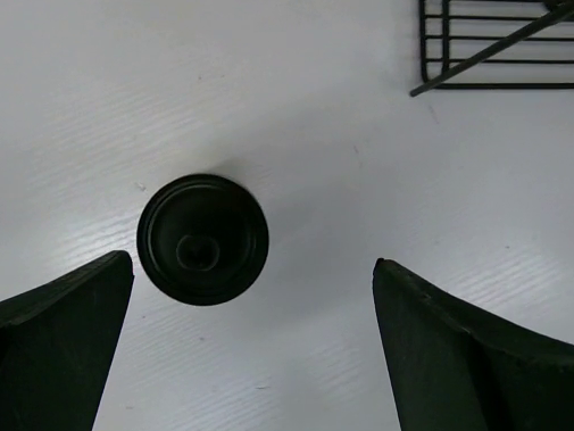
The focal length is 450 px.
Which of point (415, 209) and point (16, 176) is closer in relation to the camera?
point (16, 176)

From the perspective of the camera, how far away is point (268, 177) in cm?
31.6

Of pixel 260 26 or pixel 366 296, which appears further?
pixel 366 296

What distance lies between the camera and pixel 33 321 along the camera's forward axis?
86 millimetres

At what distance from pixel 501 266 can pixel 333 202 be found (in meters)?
0.141

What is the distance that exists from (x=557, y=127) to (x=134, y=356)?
356mm

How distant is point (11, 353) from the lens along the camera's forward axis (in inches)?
3.09

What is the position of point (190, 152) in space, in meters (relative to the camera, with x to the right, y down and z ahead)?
(-0.067, -0.043, 0.307)

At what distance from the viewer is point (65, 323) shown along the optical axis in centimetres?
10.0

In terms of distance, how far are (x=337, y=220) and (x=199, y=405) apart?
6.55 inches

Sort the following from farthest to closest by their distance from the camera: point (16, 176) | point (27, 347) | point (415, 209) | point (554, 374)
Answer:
point (415, 209), point (16, 176), point (27, 347), point (554, 374)

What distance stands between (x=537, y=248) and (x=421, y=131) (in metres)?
0.130

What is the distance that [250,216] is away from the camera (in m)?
0.204

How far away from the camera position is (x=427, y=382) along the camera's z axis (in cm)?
10.2

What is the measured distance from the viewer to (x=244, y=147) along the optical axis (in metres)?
0.313

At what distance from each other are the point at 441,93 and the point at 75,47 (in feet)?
0.851

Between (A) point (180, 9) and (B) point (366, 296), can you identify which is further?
(B) point (366, 296)

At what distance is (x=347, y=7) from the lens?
0.317 meters

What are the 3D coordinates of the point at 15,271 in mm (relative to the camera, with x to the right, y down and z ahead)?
(-185, 38, 295)

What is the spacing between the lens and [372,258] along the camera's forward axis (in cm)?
33.1

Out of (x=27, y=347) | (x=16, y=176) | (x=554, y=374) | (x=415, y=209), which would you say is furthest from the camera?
(x=415, y=209)

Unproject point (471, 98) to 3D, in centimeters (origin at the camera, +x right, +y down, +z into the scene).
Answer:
(13.6, -8.7, 33.4)
